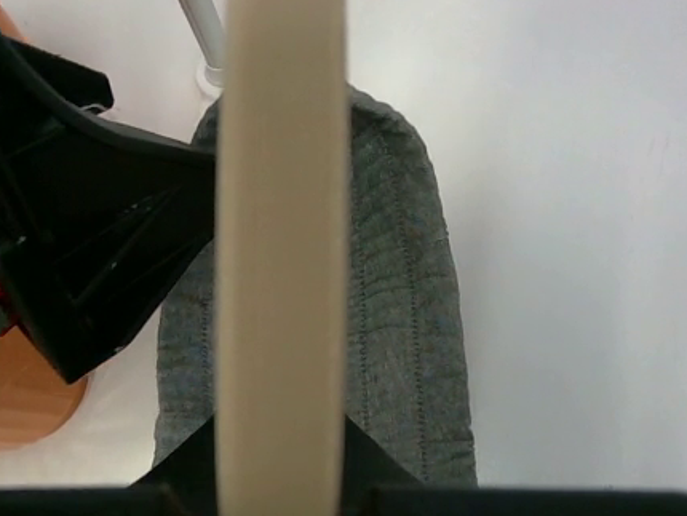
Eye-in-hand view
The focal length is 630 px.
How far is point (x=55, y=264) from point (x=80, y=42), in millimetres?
~549 mm
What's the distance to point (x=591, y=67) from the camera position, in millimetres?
~540 mm
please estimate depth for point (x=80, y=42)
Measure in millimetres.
~616 mm
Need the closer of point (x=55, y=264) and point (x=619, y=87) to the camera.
Point (x=55, y=264)
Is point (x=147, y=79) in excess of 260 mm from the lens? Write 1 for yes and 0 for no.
1
